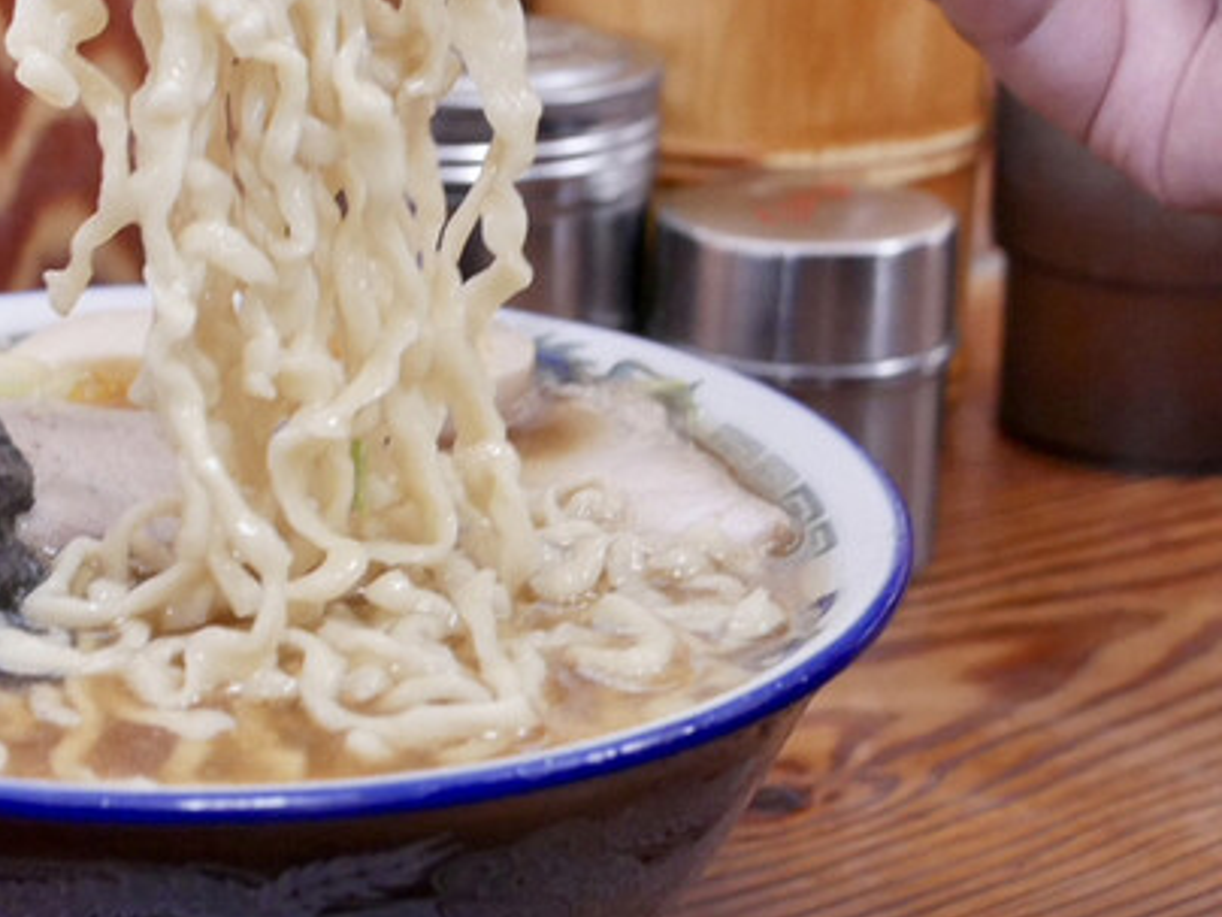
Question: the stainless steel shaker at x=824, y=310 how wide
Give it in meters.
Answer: 0.053

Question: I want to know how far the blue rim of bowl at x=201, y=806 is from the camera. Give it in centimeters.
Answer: 43.3

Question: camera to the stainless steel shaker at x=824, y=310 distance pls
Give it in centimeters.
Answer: 70.5

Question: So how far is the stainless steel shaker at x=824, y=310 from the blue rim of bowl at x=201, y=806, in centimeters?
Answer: 30.7

